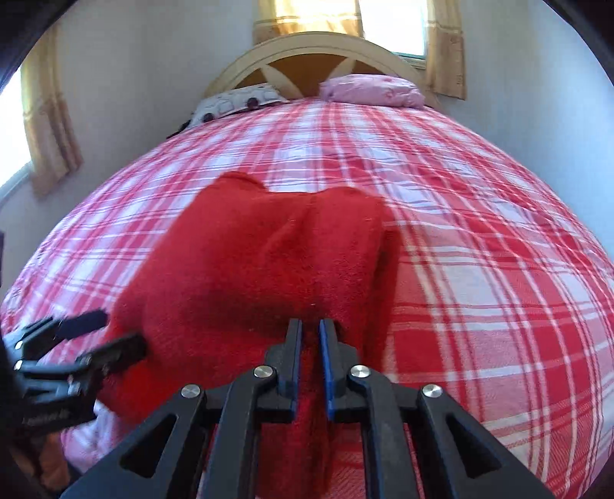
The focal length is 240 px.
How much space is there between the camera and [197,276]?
0.133 m

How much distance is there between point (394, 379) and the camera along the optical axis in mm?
119

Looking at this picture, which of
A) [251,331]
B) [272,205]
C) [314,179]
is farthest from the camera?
[314,179]

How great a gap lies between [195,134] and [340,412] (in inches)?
43.74

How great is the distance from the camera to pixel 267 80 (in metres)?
1.306

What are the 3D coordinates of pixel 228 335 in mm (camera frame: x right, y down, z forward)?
(-43, 37, 115)

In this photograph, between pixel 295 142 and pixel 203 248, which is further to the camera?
pixel 295 142

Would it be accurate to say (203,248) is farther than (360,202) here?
No

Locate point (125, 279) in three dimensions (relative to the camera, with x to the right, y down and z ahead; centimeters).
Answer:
(-22.0, 1.8, 21.9)

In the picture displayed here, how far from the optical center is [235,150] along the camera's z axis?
502 millimetres

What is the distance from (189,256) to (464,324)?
0.197 m

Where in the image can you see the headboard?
[307,54]

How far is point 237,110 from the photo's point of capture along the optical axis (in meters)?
1.094

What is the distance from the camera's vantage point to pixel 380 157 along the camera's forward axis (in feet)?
1.276

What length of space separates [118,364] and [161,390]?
3.0cm

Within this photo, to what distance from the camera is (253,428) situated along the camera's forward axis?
52 millimetres

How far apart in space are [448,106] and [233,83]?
1617 mm

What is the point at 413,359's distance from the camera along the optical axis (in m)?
0.126
